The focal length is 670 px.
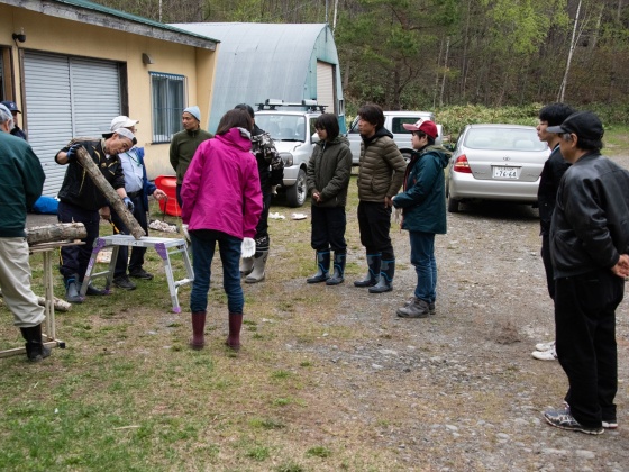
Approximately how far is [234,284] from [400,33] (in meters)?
33.3

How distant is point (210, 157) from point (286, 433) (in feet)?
6.71

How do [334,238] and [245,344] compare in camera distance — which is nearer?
[245,344]

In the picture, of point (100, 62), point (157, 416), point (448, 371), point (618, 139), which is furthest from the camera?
point (618, 139)

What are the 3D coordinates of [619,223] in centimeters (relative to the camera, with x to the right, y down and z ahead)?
(168, -7, 373)

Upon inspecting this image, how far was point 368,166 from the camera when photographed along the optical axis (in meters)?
6.77

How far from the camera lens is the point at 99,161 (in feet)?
19.9

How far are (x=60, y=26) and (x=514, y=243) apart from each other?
7860 mm

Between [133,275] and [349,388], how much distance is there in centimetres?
347

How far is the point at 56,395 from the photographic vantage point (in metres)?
4.09

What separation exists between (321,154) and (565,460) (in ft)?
14.1

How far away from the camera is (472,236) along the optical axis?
415 inches

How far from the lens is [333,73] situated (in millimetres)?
21846

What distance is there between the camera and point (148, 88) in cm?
1347

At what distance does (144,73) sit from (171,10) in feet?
79.3

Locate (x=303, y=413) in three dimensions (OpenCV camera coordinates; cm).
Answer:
(-6, 107, 405)

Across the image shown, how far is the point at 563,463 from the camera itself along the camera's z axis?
3.57 metres

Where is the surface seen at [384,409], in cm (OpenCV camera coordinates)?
(44, 108, 419)

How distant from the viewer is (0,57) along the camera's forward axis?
9544 mm

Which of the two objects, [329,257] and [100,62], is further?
[100,62]

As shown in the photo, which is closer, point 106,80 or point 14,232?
point 14,232

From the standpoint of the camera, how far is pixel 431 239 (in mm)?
6142

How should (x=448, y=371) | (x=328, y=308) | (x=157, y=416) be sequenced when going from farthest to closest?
(x=328, y=308) > (x=448, y=371) > (x=157, y=416)
